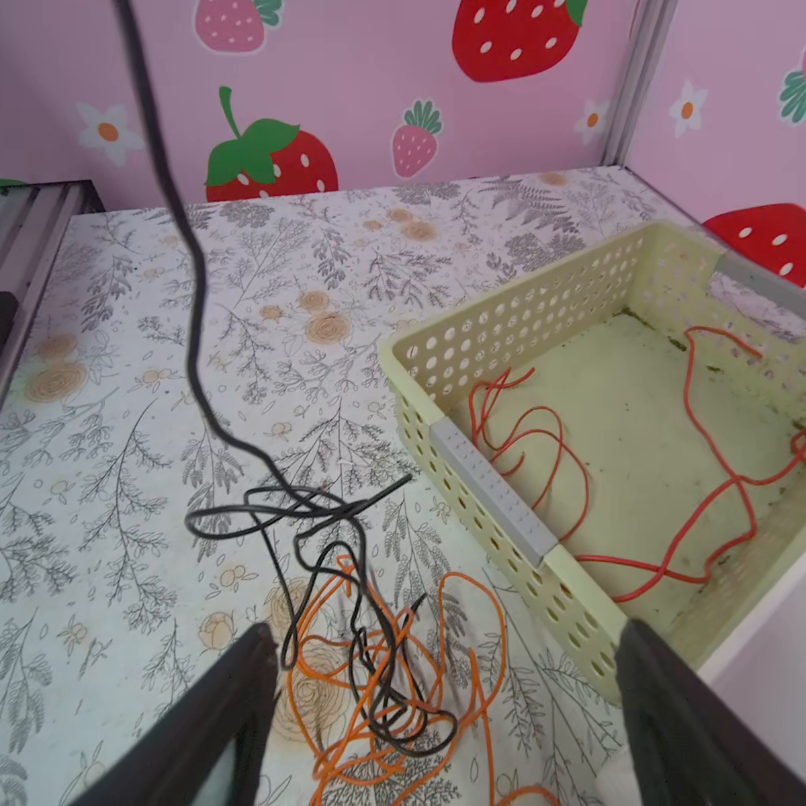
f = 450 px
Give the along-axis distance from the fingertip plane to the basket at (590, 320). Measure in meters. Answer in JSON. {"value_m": 0.332}
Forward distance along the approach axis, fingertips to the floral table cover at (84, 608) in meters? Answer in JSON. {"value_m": 0.106}
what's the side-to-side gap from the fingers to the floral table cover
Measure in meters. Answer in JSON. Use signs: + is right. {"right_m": -0.190}
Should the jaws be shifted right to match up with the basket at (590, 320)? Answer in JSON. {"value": true}
